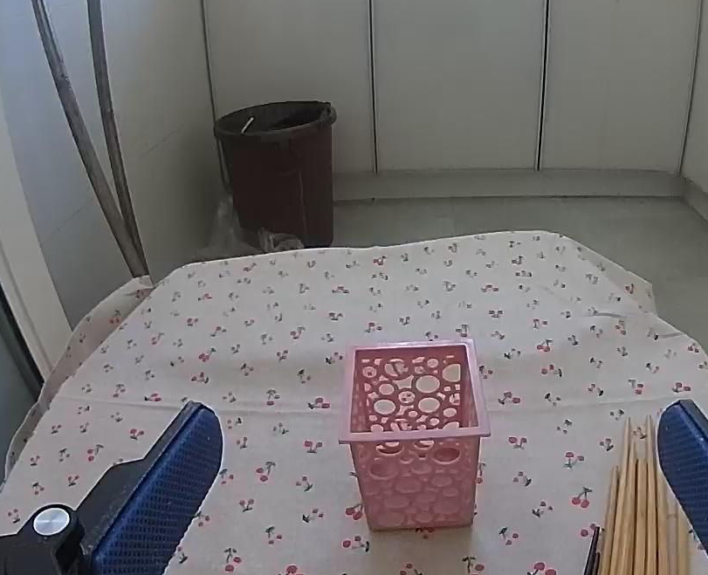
sensor-to-cherry-print tablecloth at (x=286, y=335) distance ... 494 mm
point (x=507, y=390) → the pink perforated square holder at (x=414, y=437) length ... 175 mm
far object the brown waste bin at (x=279, y=170) vs the pink perforated square holder at (x=414, y=437) ... The brown waste bin
point (x=315, y=66) distance from the brown waste bin at (x=279, y=170) ... 321 mm
depth reading for point (x=605, y=217) ... 1207 mm
